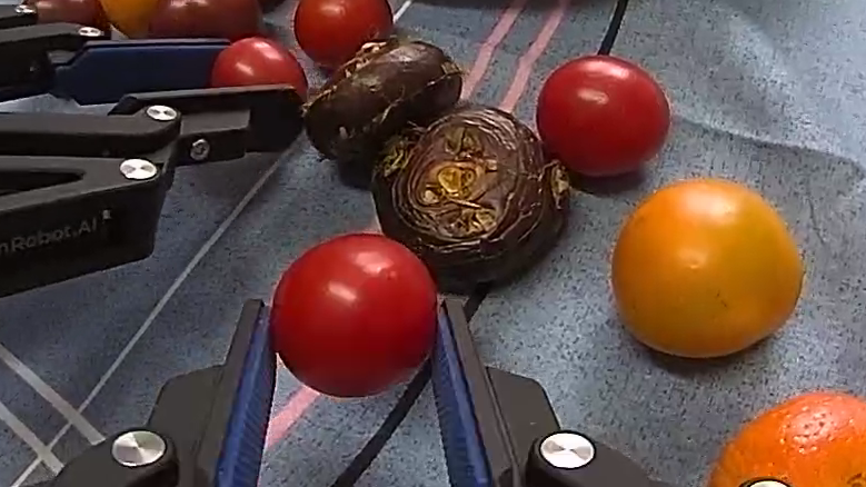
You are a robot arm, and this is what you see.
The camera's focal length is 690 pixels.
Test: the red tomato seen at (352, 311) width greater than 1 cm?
Yep
